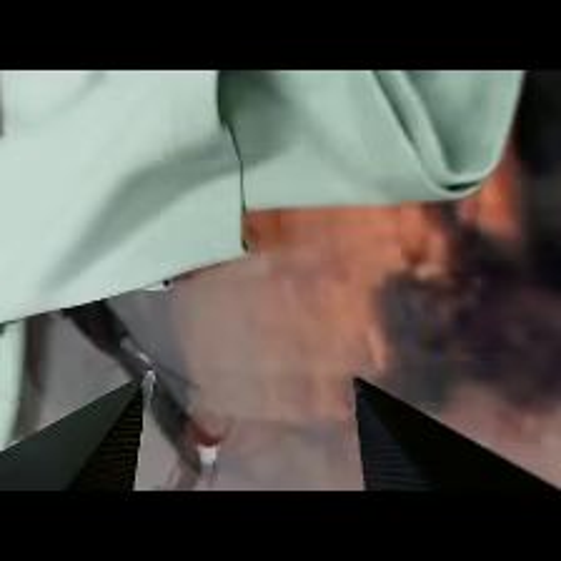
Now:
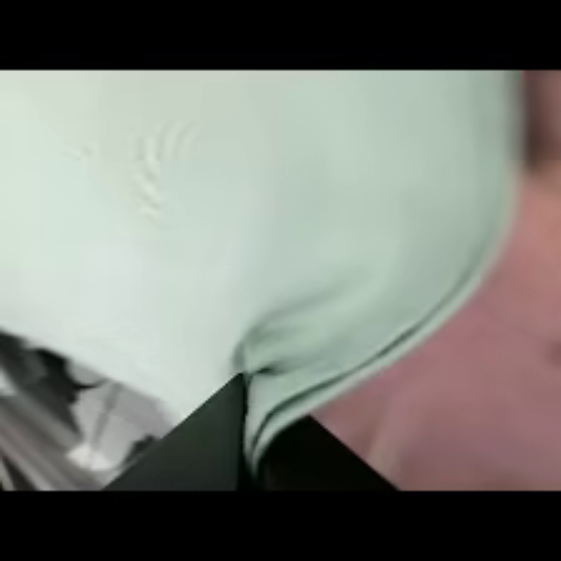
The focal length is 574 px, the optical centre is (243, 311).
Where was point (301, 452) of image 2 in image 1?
on the gripper
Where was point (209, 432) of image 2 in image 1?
on the gripper
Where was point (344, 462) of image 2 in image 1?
on the gripper
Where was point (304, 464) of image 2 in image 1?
on the gripper
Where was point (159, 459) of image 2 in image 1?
on the gripper
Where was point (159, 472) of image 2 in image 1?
on the gripper
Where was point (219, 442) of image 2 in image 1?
on the gripper
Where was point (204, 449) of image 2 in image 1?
on the gripper
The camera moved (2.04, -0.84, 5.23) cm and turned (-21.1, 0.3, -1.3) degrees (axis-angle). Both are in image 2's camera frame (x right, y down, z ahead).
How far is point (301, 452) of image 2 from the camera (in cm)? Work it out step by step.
Same point in image 1: it moves with the camera, so can't triangulate
Estimated depth ~ 13.6 cm
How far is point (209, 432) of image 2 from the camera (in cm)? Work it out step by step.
Same point in image 1: it moves with the camera, so can't triangulate
Estimated depth ~ 14.7 cm
